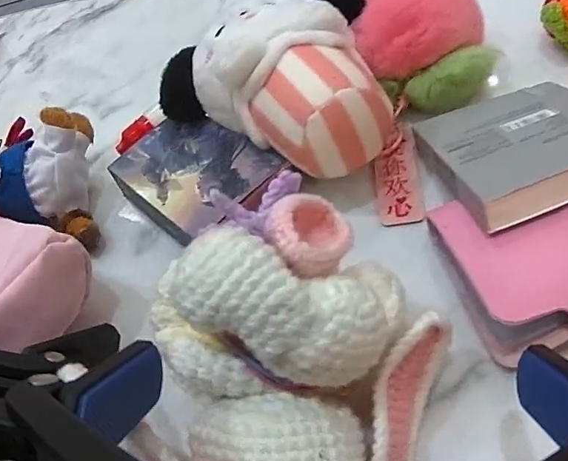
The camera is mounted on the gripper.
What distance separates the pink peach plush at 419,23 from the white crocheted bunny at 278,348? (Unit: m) 0.174 meters
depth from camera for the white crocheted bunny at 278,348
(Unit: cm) 14.1 centimeters
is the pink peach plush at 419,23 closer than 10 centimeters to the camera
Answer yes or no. no
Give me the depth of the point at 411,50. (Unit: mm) 245 millimeters
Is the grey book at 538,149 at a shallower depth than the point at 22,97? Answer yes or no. yes
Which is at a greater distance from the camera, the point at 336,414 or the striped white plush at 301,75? the striped white plush at 301,75
